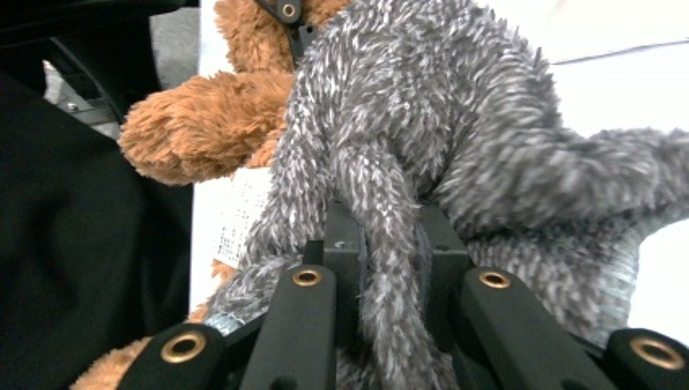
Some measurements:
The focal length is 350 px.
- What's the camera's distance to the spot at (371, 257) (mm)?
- 82 millimeters
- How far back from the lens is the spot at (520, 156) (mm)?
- 86 millimeters
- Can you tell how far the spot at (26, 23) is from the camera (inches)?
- 13.4 inches
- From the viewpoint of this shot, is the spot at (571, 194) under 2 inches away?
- no
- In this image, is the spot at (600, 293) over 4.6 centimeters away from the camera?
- yes
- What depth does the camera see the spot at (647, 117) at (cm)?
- 26.2 centimeters
